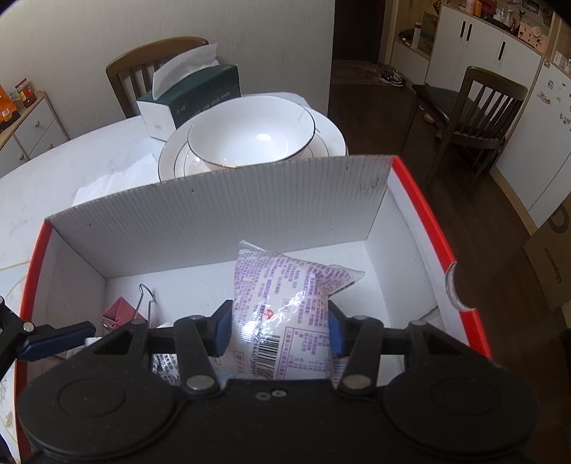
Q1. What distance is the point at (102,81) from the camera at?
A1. 77.7 centimeters.

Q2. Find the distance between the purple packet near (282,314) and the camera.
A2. 11.5 centimeters.

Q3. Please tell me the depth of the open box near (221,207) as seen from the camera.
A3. 18.7 centimeters.

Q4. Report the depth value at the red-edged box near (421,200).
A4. 14.6 centimeters.

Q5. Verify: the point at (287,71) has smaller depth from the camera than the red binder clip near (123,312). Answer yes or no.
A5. No.

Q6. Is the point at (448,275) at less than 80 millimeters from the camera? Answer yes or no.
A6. No.

